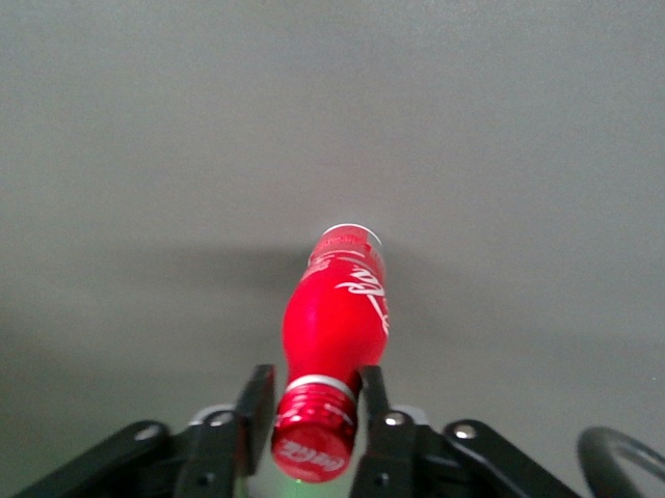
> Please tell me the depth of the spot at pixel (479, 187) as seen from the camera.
278 mm.
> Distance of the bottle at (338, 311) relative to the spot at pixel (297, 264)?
143 mm.
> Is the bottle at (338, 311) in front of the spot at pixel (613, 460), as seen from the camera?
Yes.
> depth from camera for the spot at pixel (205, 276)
308 mm.
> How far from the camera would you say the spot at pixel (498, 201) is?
281 mm.
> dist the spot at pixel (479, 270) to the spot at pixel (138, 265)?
259 mm.
